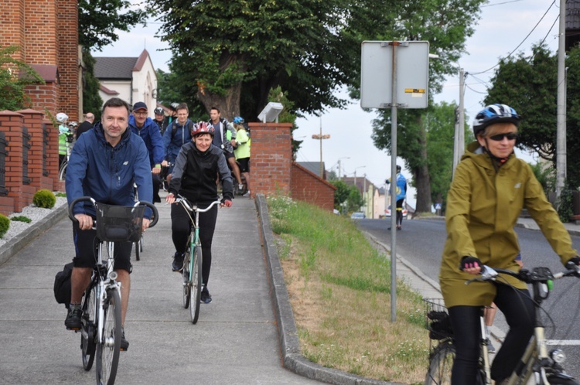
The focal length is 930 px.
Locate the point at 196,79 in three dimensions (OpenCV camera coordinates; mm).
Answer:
(-3412, -4115, 33906)

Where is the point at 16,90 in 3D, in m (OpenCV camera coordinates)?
(-6.20, -2.32, 21.17)

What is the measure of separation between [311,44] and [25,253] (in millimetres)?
22841

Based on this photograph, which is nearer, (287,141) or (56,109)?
(287,141)

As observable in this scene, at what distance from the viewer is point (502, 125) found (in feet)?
15.8

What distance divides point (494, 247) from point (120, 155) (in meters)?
2.80

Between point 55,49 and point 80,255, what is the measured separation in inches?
831

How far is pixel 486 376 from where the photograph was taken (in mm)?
4652

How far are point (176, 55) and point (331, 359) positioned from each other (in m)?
30.0

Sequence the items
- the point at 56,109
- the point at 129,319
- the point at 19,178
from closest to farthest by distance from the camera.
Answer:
the point at 129,319
the point at 19,178
the point at 56,109

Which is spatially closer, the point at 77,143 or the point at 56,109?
the point at 77,143

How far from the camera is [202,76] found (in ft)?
111

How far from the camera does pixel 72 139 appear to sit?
26.5 m

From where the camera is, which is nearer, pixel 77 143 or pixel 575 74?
pixel 77 143

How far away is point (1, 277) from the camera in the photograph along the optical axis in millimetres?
11086

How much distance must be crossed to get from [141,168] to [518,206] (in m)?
2.74

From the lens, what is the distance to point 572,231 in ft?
82.7

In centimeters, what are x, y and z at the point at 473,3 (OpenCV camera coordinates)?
(1057, -1089, 5375)

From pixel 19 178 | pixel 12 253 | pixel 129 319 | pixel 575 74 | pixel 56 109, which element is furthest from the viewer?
pixel 575 74

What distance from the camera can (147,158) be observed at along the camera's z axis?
649 centimetres

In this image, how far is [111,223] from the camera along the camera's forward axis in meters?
5.92

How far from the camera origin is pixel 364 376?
6.79 metres

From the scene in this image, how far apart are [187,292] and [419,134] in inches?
1905
